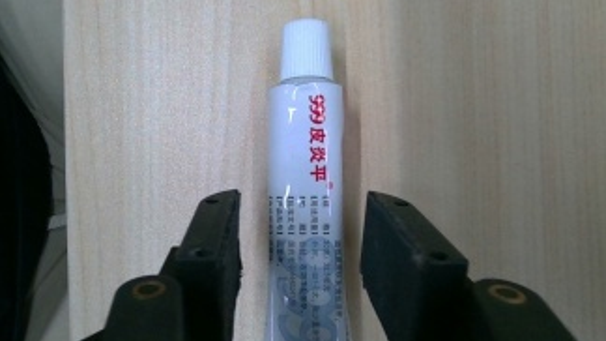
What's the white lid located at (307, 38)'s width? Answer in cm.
1.3 centimetres
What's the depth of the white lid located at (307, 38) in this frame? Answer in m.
0.109 metres
